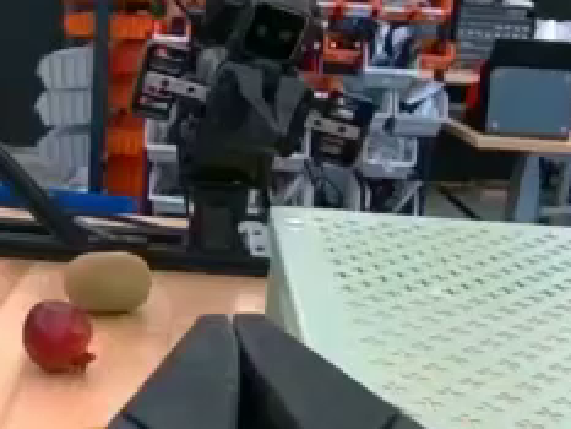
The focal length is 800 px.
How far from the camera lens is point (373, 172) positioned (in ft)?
7.934

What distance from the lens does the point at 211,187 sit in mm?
754

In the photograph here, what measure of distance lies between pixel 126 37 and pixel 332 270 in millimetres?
2512

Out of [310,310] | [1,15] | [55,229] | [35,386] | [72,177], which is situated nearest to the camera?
[310,310]

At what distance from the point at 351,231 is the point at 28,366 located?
0.269 m

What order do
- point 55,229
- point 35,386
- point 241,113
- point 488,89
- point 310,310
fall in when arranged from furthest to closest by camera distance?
point 488,89
point 55,229
point 241,113
point 35,386
point 310,310

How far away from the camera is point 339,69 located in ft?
7.787

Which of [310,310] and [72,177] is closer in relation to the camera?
[310,310]

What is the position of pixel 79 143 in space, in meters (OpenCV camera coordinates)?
(-0.748, -0.257, 2.799)

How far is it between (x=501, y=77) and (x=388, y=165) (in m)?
0.388

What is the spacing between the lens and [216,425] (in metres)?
0.072

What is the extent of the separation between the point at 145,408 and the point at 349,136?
22.36 inches

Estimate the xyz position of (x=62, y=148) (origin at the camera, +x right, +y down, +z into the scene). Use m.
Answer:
(-0.818, -0.242, 2.818)

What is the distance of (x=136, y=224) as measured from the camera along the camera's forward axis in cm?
84.7

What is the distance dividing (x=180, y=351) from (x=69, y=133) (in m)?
2.825

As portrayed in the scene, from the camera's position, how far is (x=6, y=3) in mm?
3949

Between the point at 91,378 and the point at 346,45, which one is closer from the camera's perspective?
the point at 91,378

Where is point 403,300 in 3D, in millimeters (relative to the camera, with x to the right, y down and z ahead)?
(42, 32, 310)

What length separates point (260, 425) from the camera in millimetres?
87

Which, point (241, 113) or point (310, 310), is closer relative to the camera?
point (310, 310)

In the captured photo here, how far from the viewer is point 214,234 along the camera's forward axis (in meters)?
0.762

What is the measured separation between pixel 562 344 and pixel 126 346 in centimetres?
37.2

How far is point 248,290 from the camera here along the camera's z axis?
0.736m
